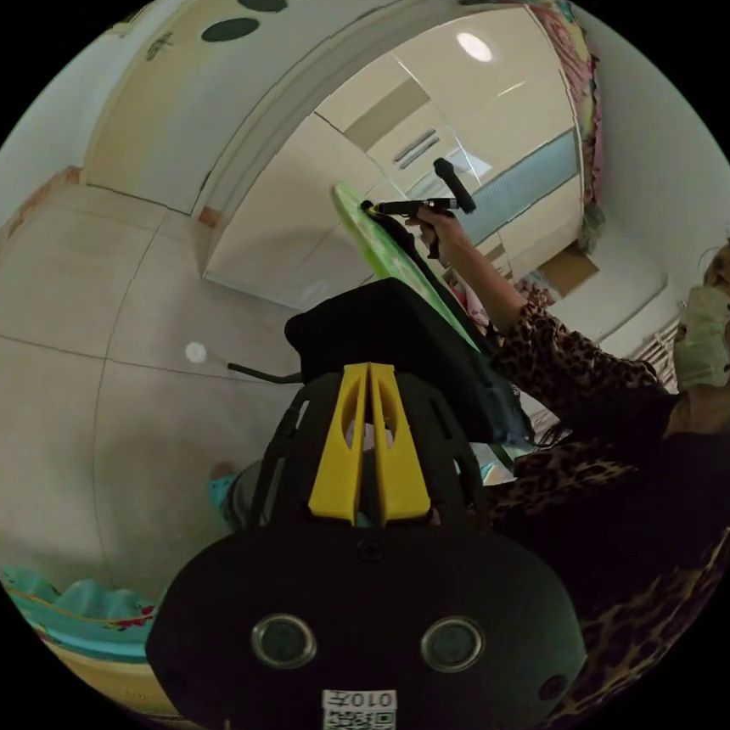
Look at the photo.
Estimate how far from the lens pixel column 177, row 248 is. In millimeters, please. Around 1166 millimeters.
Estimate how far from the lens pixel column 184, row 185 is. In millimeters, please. Around 1083 millimeters.
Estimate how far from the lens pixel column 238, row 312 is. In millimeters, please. Around 1355 millimeters.
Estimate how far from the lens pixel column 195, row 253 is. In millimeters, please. Around 1266 millimeters.
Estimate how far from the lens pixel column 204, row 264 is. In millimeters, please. Around 1281 millimeters.
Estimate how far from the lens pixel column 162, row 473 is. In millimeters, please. Around 674 millimeters.
